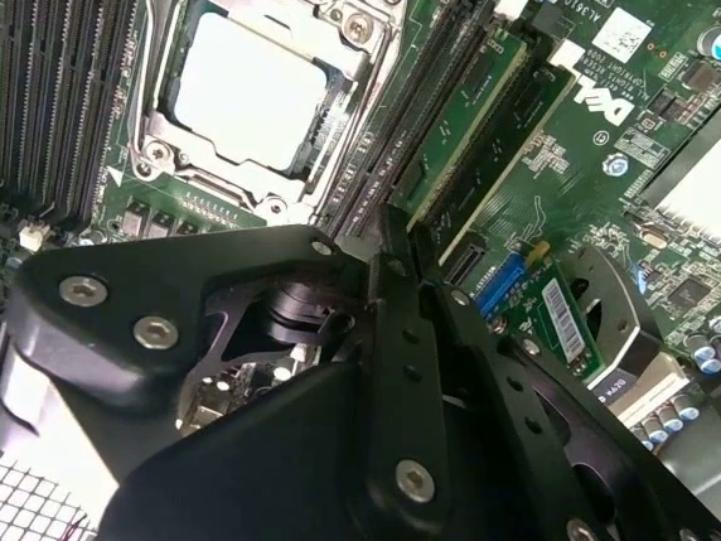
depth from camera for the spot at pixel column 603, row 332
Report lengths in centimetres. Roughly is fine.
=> 14
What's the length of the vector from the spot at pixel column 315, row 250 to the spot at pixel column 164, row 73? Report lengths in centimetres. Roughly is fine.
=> 10
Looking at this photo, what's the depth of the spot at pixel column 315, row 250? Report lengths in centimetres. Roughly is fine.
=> 11
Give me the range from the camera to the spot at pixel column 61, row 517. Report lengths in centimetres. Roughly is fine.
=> 38
